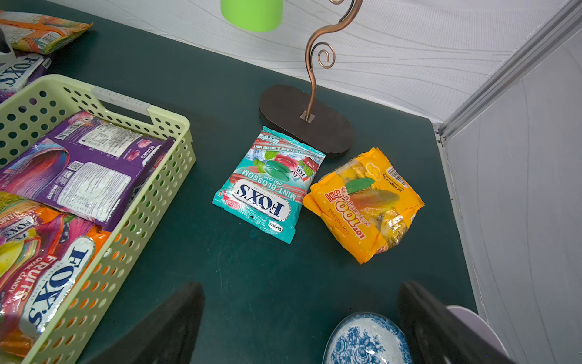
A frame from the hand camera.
Holding the purple packet near <85, 168> still, which way must the gripper be shifted, left or right as the camera sees it, to end up at the purple packet near <85, 168>? Answer: left
If we want the yellow packet near <364, 201> and the purple packet near <85, 168> less likely to touch, which way should the yellow packet near <364, 201> be nudged sideways in the picture, left or right? Answer: right
